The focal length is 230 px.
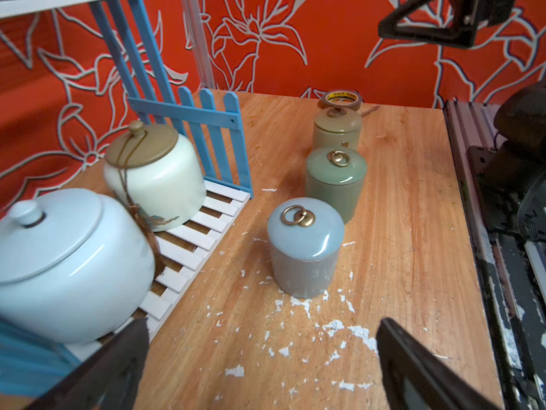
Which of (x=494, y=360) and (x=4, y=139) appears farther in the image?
(x=4, y=139)

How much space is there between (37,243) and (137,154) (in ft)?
0.451

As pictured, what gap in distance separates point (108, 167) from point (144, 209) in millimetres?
68

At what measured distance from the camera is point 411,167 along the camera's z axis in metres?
0.431

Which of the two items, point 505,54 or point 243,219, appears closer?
point 243,219

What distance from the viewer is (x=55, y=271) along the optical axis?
0.173 metres

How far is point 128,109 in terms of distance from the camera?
1.870 feet

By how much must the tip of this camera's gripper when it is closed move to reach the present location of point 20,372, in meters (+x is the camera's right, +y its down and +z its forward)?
(-0.164, 0.057, 0.050)

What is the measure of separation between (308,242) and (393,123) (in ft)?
1.462

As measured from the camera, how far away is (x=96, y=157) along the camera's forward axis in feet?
1.706

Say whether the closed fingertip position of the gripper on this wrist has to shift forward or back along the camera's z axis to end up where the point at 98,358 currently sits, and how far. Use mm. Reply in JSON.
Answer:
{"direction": "back", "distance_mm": 27}

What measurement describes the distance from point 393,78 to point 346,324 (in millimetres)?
610

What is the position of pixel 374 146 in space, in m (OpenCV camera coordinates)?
(0.206, -0.112, 0.481)

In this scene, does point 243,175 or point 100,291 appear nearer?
point 100,291

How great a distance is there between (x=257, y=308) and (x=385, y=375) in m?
0.205

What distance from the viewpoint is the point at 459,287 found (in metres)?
0.284

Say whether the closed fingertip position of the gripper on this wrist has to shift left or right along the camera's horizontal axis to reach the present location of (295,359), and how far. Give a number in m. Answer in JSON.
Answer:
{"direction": "right", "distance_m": 0.028}

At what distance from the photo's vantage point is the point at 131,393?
84mm

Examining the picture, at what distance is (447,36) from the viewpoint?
21.5cm

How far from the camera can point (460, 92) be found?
1.916 ft

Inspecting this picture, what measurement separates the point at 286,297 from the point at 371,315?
96 millimetres

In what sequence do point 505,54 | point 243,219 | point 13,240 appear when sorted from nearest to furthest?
point 13,240 < point 243,219 < point 505,54

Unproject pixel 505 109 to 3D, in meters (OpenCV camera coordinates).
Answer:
(0.305, -0.118, 0.318)

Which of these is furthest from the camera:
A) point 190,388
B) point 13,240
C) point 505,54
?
point 505,54

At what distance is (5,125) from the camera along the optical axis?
36.5 cm

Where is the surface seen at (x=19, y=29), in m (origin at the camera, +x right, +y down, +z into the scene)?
(-0.430, -0.278, 0.354)

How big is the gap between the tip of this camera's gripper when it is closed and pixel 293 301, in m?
0.193
